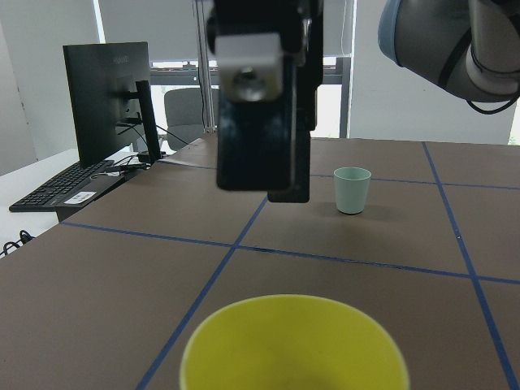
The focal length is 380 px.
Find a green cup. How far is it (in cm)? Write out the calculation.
Position in the image: (351, 179)
Opposite edges: (352, 167), (352, 214)
Size in pixels = 214 - 167 = 47 px
Physical size ≈ 10.4 cm
Depth = focal length × physical size / size in pixels = 380 × 10.4 / 47 = 84.1 cm
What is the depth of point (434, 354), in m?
0.46
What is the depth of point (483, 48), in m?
0.36
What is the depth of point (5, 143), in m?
2.19
